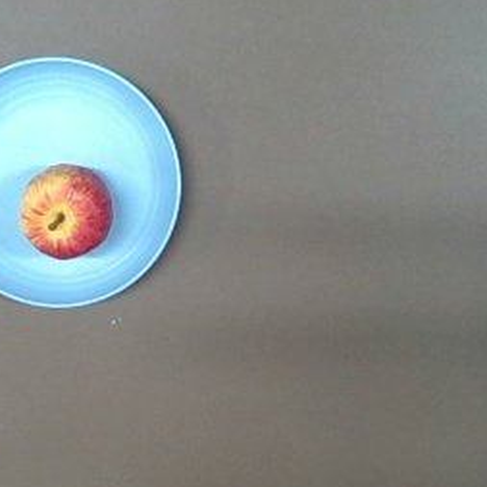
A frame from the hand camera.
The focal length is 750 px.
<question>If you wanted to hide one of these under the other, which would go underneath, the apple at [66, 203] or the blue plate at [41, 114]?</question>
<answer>The apple</answer>
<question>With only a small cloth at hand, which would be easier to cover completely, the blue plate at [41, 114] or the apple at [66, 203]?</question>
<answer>The apple</answer>
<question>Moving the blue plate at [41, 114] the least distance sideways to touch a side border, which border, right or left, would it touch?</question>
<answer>Left</answer>
